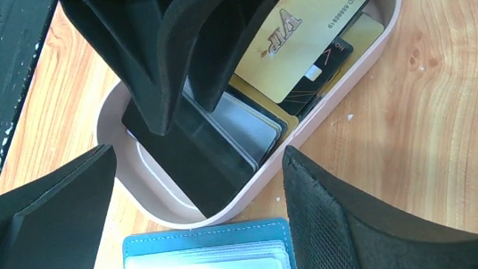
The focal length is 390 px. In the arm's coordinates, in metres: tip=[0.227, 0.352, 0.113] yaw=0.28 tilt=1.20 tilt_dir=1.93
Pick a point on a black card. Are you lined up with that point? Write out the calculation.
Black card: pixel (337, 52)
Going straight down, the gripper lands at: (225, 178)
Offset right in the picture ≈ 0.067 m
Offset up in the picture ≈ 0.069 m
Picture right, in the arm's axes = (cos(yaw), sin(yaw)) = (cos(0.28), sin(0.28)) = (0.961, 0.276)
Picture up, in the arm's axes = (-sin(yaw), cos(yaw)) = (-0.276, 0.961)
Move = offset right * picture right + offset up * picture up = 0.067 * (0.961, 0.276) + 0.069 * (-0.276, 0.961) = (0.045, 0.085) m
Target = tip + move = (0.227, 0.352) + (0.045, 0.085) = (0.272, 0.437) m
Distance to move = sqrt(0.045^2 + 0.085^2) = 0.096 m
Lined up (within 0.02 m)? 0.096 >= 0.02, so no
